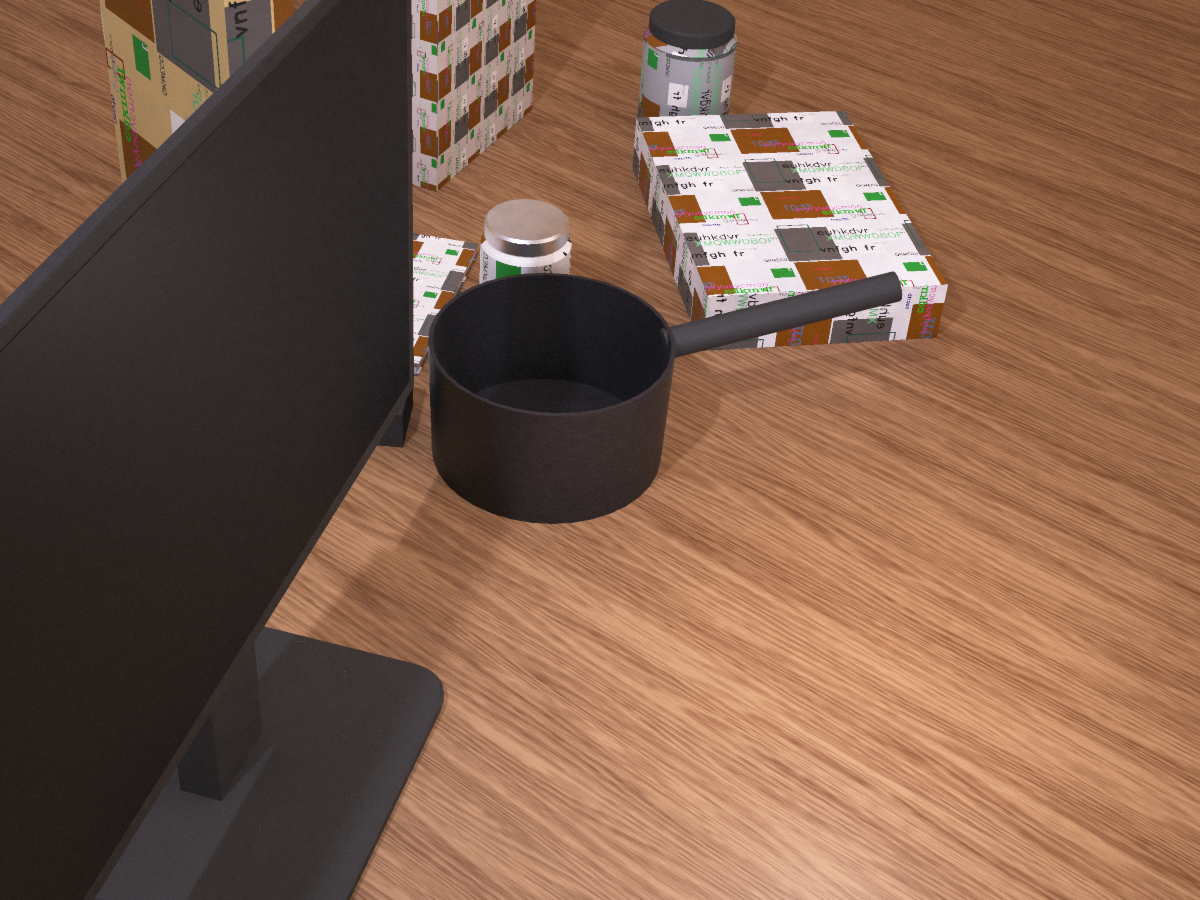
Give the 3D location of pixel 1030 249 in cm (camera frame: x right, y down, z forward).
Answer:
(37.2, -17.3, 152.7)

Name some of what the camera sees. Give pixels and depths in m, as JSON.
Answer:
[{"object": "box", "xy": [782, 221], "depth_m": 1.437}, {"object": "pot", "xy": [573, 369], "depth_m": 1.322}]

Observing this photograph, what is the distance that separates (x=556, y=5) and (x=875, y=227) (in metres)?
0.573

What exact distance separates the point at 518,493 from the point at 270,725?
0.810ft

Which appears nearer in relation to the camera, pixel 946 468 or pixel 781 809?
pixel 781 809

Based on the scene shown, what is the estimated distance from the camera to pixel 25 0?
1.788 metres

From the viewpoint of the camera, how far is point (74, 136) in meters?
1.580

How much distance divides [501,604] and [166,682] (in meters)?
0.327

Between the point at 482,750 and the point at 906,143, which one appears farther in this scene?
the point at 906,143

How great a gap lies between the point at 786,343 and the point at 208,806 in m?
0.612

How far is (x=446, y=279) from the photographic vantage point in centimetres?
141.7

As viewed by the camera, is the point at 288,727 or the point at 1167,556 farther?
the point at 1167,556

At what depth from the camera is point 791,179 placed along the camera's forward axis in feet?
4.894

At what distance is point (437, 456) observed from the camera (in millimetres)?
1234

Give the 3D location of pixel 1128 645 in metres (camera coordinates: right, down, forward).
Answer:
(0.343, 0.127, 1.147)

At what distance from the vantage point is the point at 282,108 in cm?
83.5

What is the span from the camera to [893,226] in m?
1.441

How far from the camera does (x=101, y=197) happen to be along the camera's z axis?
150.2cm
